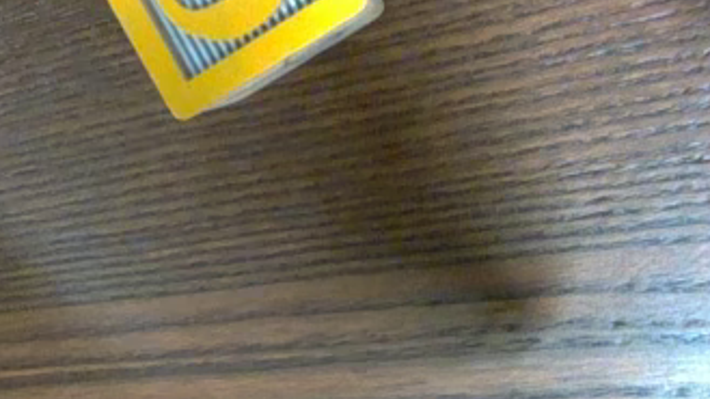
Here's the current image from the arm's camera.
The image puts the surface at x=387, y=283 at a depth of 0.132 m.
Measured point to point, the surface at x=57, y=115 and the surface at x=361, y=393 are 0.081 m apart.
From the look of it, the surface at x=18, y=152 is 0.135 m from the camera.
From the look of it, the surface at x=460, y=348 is 0.133 m from the camera.
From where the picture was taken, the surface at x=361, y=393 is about 0.137 m away.
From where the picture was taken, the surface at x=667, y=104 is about 0.122 m away.
